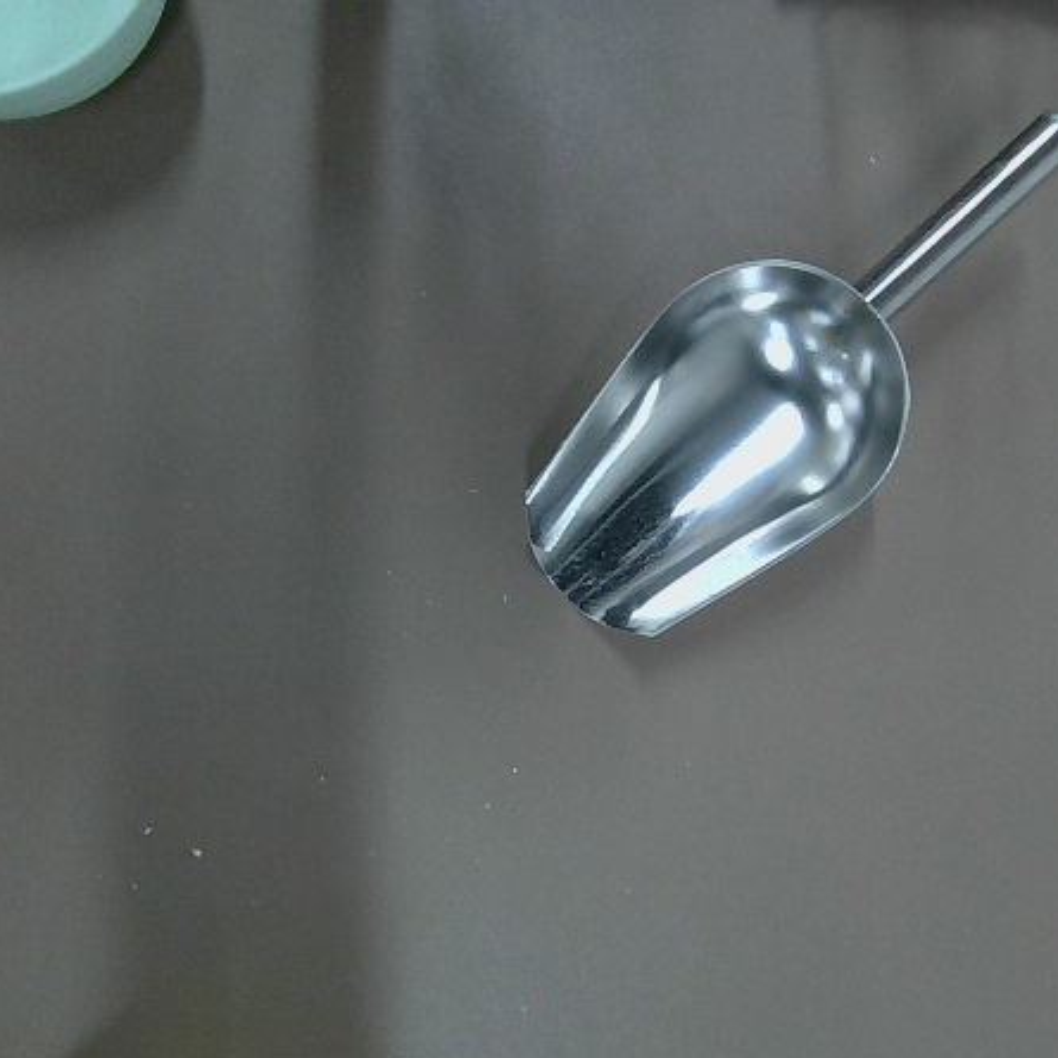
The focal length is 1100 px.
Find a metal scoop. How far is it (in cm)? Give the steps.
Location: (742, 429)
Edge pixels: (718, 271), (902, 432)
Apparent size = sqrt((902 - 718)^2 + (432 - 271)^2) = 244 px
Physical size: about 8.5 cm
Depth = focal length * physical size / apparent size = 1100 * 8.5 / 244 = 38.3 cm
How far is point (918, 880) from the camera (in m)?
0.412
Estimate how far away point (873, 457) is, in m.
0.382
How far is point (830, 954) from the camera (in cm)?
40.8
